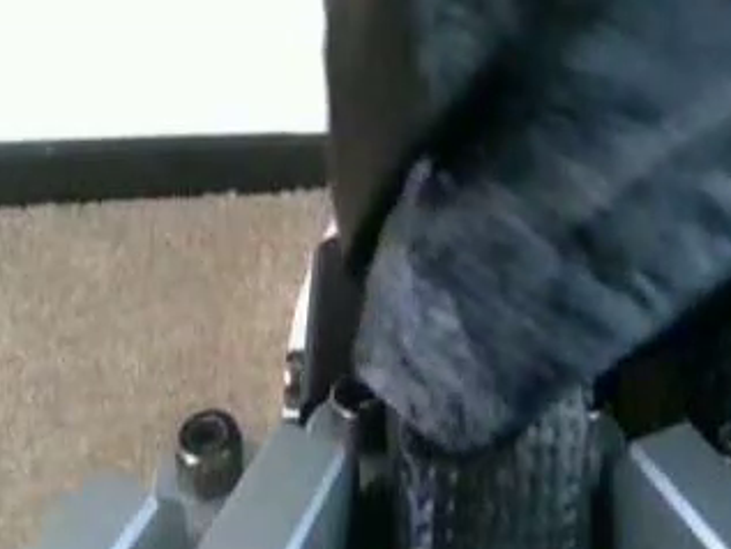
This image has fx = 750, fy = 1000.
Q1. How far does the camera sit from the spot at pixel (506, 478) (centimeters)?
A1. 8.8

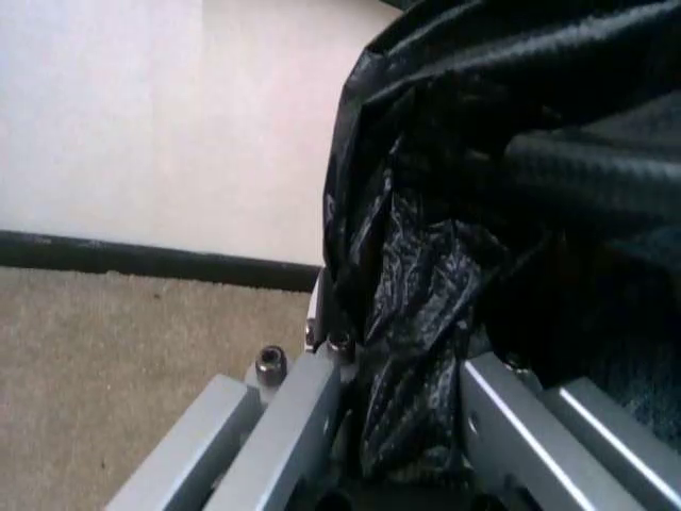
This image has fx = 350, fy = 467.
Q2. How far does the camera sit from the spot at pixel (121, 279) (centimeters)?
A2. 56.1

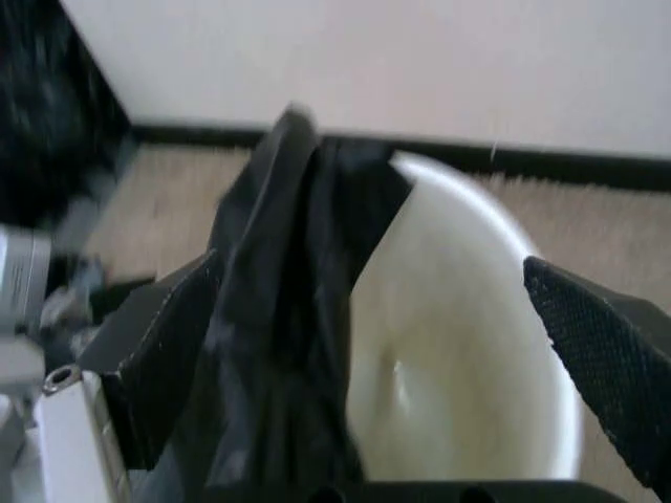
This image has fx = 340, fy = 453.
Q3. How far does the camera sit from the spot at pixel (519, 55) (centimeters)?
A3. 46.7

